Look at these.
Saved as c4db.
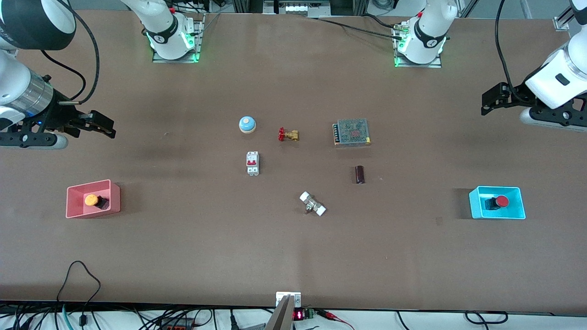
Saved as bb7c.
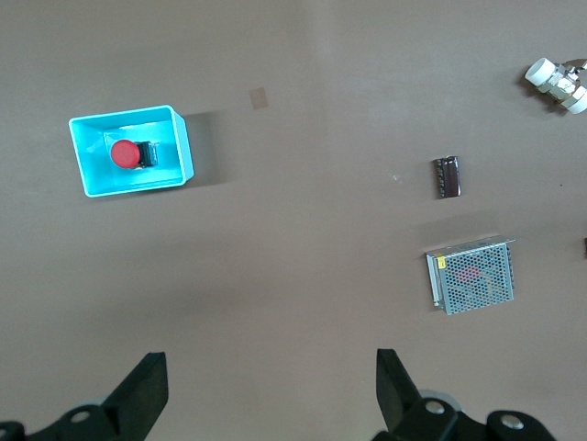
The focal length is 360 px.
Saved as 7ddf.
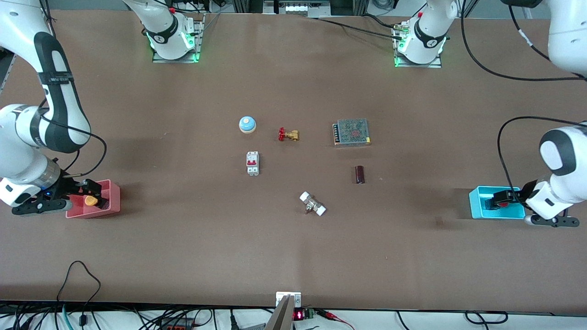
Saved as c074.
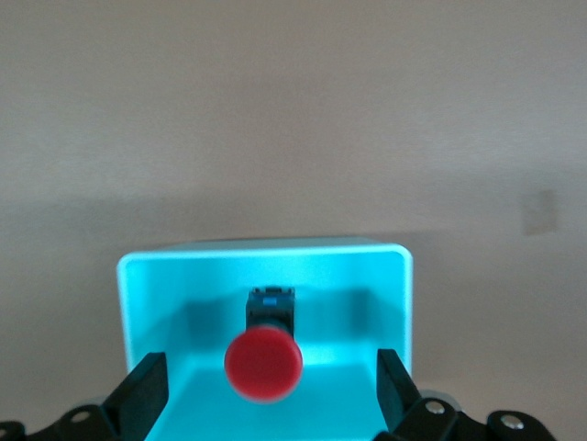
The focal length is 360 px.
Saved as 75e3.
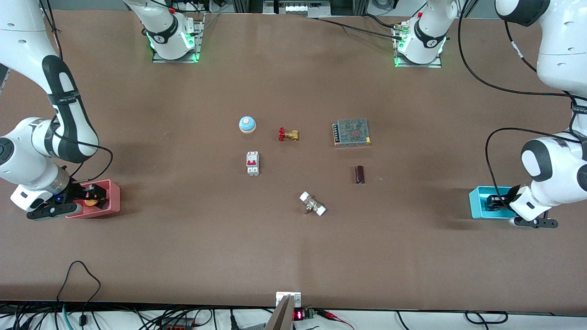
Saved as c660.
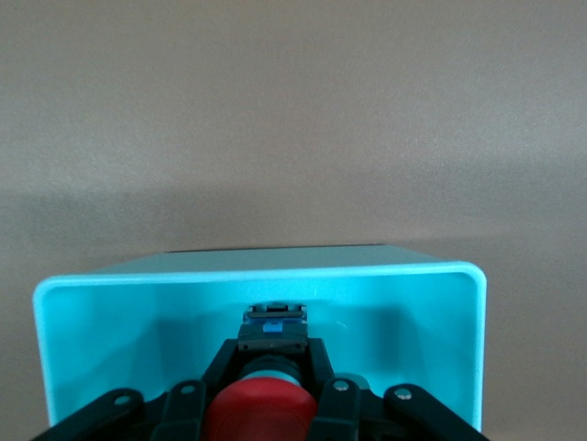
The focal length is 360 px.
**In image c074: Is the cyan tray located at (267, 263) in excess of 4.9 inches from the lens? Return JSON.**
{"answer": true}

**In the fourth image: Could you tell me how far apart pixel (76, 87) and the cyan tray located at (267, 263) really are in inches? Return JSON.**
{"answer_in": 6.7}

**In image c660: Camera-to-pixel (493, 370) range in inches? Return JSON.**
{"answer_in": 7.4}

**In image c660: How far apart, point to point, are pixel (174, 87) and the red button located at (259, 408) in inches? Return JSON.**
{"answer_in": 5.7}

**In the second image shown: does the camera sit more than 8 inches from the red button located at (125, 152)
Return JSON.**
{"answer": true}

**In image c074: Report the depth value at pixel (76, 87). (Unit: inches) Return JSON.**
{"answer_in": 9.1}

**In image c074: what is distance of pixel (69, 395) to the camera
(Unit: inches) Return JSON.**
{"answer_in": 10.2}

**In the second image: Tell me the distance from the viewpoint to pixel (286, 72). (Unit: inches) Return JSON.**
{"answer_in": 21.1}

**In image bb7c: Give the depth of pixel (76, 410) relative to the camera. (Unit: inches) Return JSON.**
{"answer_in": 4.2}

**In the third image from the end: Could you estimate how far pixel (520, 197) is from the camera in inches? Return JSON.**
{"answer_in": 9.5}

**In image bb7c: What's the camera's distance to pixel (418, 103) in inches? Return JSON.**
{"answer_in": 21.4}

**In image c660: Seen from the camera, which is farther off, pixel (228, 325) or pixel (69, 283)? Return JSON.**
{"answer": "pixel (228, 325)"}

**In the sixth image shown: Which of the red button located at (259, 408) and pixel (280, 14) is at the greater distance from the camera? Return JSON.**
{"answer": "pixel (280, 14)"}

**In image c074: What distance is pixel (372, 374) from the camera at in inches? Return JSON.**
{"answer_in": 9.4}

